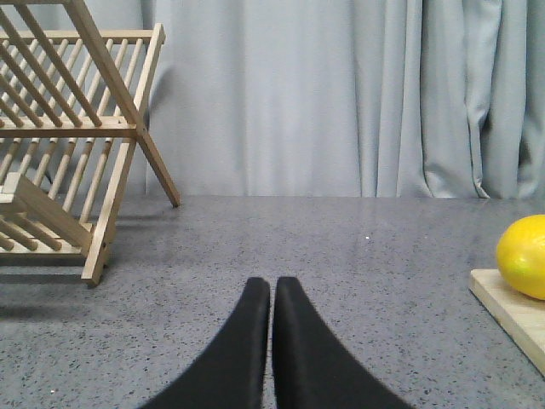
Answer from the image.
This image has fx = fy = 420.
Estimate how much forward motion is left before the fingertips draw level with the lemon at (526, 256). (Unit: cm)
17.5 cm
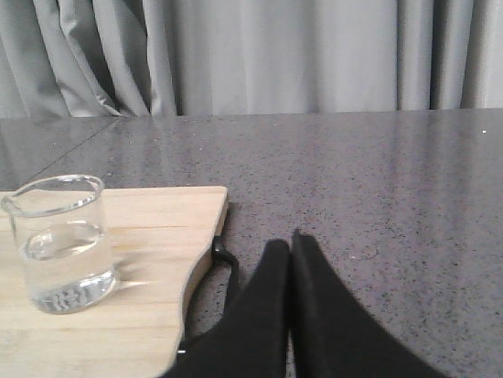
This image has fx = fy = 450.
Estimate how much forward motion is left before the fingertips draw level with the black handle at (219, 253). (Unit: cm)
16.0 cm
